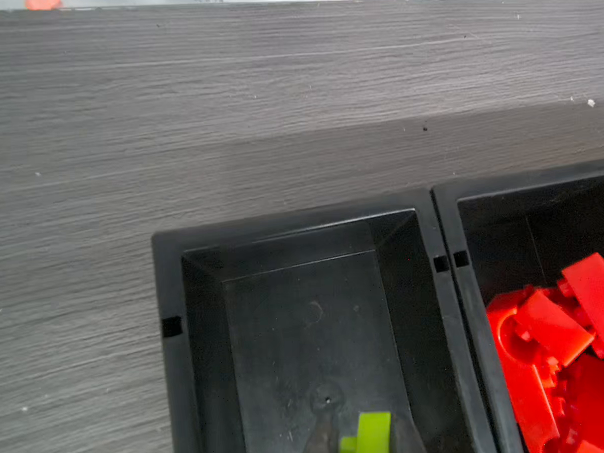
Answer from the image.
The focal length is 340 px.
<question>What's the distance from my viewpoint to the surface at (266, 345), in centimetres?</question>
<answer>20.6 cm</answer>
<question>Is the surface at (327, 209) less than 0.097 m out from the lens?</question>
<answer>no</answer>
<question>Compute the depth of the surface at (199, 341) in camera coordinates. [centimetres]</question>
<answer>14.6 cm</answer>
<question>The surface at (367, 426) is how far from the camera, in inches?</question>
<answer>3.3 in</answer>
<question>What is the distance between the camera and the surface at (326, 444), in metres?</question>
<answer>0.076 m</answer>
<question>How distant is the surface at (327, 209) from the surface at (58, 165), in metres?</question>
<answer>0.185 m</answer>
